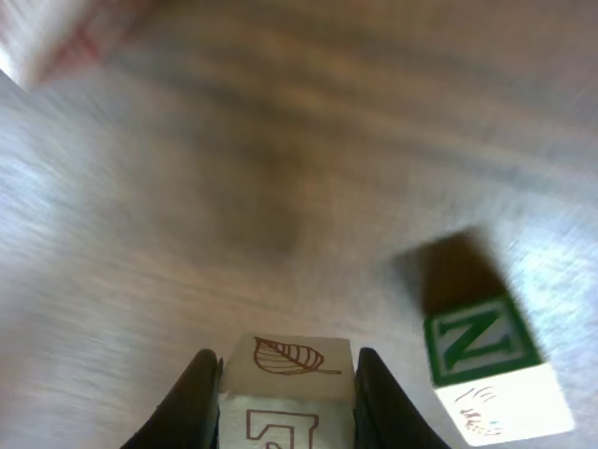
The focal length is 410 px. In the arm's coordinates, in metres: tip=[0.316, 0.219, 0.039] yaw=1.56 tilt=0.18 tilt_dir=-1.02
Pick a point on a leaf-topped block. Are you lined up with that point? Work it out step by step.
Leaf-topped block: pixel (287, 386)
Going straight down, the gripper lands at: (284, 371)
Offset right in the picture ~ 0.002 m
Offset up in the picture ~ 0.010 m, after correcting for the viewing angle (in raw pixels, the point is below the landing spot)
Picture right, in the arm's axes = (cos(yaw), sin(yaw)) = (cos(1.56), sin(1.56)) = (0.011, 1.000)
Picture up, in the arm's axes = (-sin(yaw), cos(yaw)) = (-1.000, 0.011)
Move = offset right * picture right + offset up * picture up = 0.002 * (0.011, 1.000) + 0.010 * (-1.000, 0.011) = (-0.010, 0.002) m
New position = tip + move = (0.316, 0.219) + (-0.010, 0.002) = (0.306, 0.221) m
Distance to move = sqrt((-0.010)**2 + 0.002**2) = 0.010 m
Lined up (within 0.02 m)? 0.010 < 0.02, so yes
